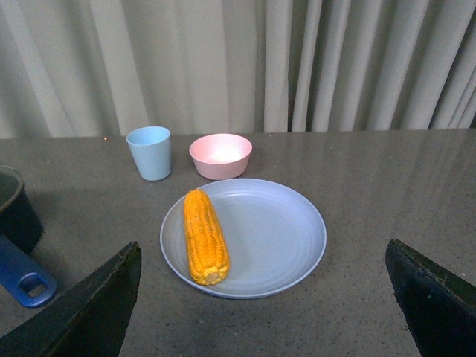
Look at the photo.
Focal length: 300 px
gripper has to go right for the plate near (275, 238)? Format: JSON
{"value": true}

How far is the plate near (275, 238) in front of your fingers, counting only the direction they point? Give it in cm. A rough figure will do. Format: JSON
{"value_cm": 24}

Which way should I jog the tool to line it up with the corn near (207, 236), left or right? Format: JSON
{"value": "left"}

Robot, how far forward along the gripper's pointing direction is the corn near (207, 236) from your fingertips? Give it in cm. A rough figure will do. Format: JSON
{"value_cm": 20}

